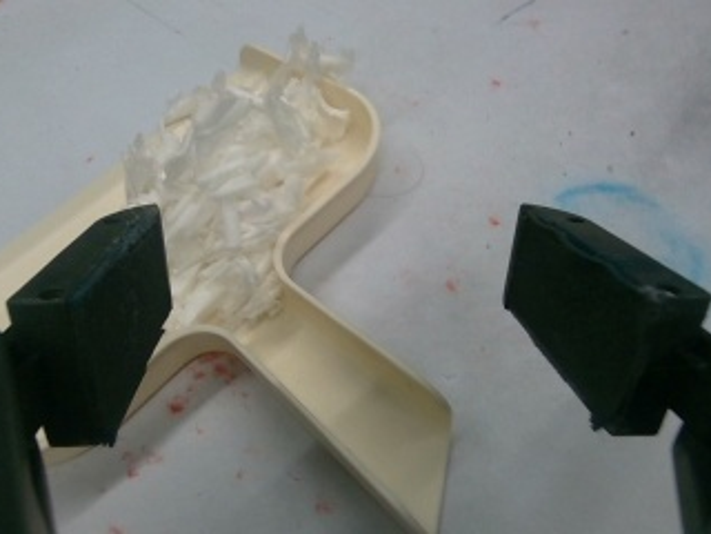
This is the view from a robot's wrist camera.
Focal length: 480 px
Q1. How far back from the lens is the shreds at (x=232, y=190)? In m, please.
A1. Around 0.148 metres.

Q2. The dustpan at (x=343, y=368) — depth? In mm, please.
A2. Around 146 millimetres.

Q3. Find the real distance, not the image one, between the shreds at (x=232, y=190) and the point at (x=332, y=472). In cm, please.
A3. Around 8.8 centimetres.

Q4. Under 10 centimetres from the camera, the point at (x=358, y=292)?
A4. No.

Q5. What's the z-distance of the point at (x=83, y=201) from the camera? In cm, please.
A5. Around 19.8 centimetres.

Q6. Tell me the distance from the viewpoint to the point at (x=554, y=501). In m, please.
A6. Around 0.123 metres.

